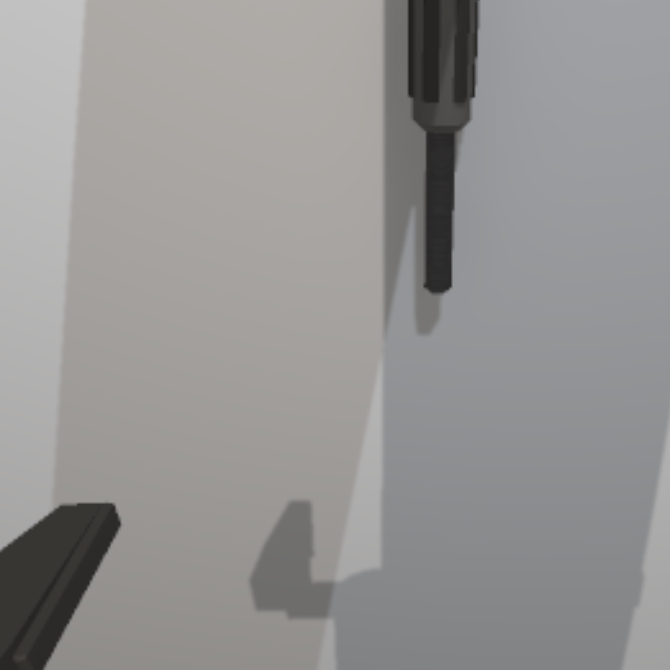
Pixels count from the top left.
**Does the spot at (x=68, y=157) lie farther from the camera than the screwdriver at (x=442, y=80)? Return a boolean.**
True

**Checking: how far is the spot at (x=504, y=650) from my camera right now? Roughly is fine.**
0.35 m.

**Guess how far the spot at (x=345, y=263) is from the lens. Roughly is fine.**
0.24 m.

